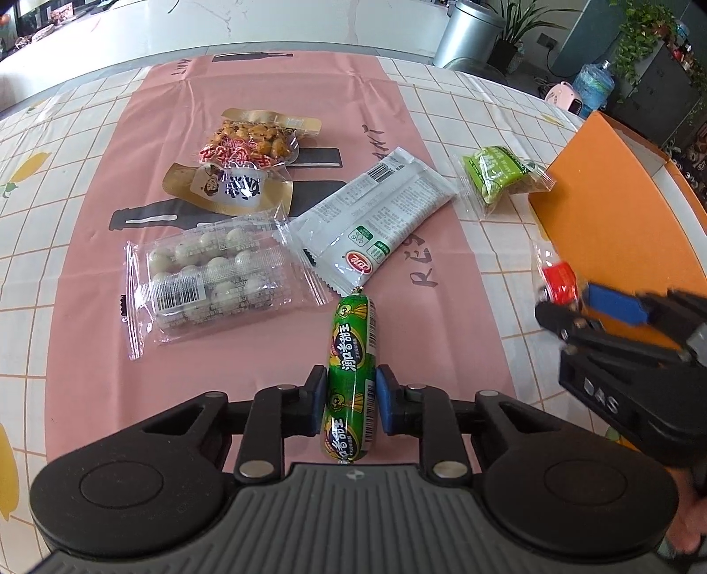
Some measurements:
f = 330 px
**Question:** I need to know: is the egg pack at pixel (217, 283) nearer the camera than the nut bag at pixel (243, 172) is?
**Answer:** Yes.

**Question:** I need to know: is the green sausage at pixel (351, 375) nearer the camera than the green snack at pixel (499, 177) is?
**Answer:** Yes.

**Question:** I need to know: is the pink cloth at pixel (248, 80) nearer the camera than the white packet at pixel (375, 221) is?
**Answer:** No.

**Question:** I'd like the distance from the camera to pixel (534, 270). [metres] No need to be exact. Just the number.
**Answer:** 0.24

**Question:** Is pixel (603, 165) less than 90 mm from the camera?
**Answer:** No.

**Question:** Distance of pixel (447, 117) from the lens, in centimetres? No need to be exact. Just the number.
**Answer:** 32

